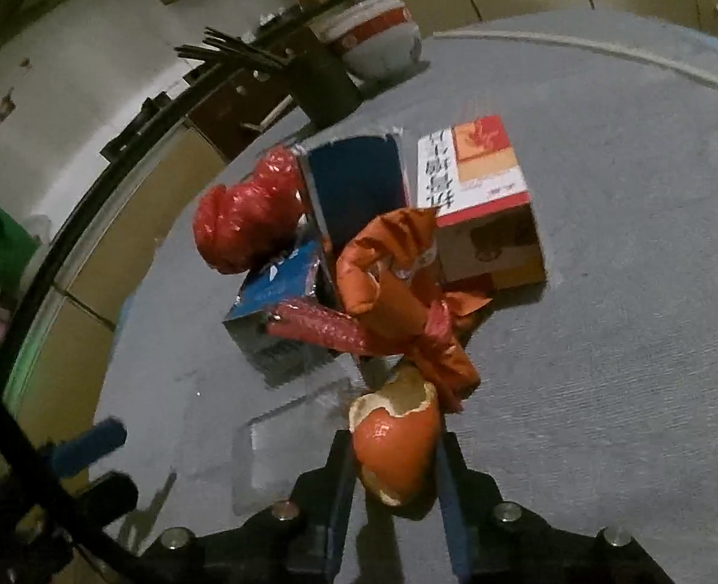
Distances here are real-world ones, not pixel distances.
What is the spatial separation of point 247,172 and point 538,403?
491 millimetres

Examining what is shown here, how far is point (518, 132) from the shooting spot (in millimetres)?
221

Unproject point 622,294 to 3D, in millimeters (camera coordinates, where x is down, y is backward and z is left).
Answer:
(-2, -121, -105)

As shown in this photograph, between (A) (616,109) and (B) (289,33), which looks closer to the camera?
(A) (616,109)

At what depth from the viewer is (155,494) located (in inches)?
7.96

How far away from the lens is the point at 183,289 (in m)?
0.36

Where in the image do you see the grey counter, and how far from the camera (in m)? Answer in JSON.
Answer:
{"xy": [655, 311], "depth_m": 0.109}

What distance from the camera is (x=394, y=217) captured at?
0.414 ft

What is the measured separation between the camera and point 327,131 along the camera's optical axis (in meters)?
0.41

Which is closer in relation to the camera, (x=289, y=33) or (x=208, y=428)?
(x=208, y=428)

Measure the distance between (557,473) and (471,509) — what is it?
5.0 cm

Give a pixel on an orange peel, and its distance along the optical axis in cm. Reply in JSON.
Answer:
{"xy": [397, 449], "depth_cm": 10.2}

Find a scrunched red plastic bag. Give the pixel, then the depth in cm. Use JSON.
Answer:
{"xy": [247, 215], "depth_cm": 18.6}

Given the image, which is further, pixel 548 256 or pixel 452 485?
pixel 548 256

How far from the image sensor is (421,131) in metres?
0.29

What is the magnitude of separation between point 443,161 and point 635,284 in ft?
0.32

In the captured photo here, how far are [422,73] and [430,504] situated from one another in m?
0.45

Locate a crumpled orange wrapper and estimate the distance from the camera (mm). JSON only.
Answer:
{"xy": [403, 293], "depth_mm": 124}

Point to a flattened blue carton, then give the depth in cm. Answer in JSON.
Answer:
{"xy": [277, 287], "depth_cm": 18.0}

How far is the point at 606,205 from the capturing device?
0.492ft

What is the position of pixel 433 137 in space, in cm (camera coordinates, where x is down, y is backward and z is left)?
(-7.9, -17.4, -3.6)

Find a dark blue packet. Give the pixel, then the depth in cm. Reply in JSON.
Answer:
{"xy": [358, 185], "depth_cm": 12.8}

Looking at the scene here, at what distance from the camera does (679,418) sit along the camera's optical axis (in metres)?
0.08
